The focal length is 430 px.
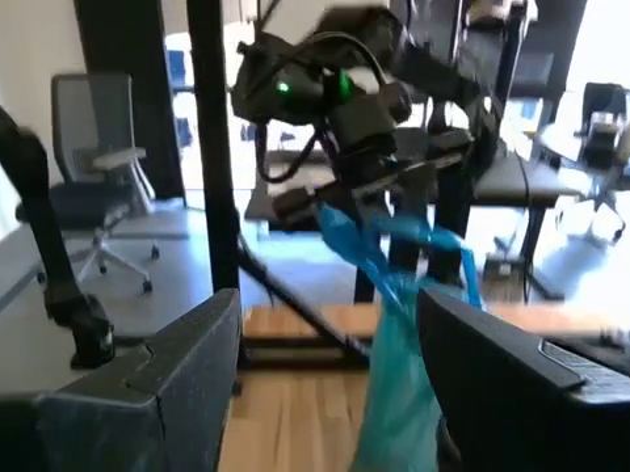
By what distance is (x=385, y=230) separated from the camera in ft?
1.17

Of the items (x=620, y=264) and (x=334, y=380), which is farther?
(x=620, y=264)

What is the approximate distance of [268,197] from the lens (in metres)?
1.09

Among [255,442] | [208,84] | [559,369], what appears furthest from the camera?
[255,442]

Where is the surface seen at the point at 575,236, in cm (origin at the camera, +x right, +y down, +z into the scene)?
(188.9, 0.4, 316.8)

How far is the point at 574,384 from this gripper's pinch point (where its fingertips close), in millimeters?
58

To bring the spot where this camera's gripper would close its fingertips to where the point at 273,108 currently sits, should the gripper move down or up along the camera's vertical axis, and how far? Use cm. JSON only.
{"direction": "up", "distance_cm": 12.8}

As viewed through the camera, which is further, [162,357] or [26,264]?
[26,264]

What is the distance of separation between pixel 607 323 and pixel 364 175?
0.78 meters

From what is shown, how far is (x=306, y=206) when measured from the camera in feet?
1.18

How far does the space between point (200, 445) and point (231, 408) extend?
2.103 feet

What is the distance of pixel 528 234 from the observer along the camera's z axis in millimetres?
2569

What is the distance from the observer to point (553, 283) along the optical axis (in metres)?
2.59

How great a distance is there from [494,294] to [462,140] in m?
2.27

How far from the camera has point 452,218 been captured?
0.61m

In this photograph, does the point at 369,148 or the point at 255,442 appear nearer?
the point at 369,148

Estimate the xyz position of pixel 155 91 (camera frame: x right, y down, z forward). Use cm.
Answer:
(-113.5, -103.0, 294.7)

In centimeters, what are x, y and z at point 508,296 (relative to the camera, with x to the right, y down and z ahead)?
(107.5, 34.0, 241.7)

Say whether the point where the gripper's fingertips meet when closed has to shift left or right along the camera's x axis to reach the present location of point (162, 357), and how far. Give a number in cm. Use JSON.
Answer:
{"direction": "left", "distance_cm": 2.9}

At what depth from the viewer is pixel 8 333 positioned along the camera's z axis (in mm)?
1932

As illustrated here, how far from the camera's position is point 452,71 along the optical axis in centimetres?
48.3

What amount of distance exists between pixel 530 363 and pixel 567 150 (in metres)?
2.68

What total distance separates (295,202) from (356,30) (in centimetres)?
16.7

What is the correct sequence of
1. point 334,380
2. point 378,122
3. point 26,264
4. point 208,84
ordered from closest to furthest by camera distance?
point 378,122 < point 208,84 < point 334,380 < point 26,264

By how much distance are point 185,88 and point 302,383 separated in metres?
2.88

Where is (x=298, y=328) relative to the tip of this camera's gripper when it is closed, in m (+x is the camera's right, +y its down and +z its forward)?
(-0.038, 0.161, 0.714)

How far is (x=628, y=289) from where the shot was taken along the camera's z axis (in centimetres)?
258.2
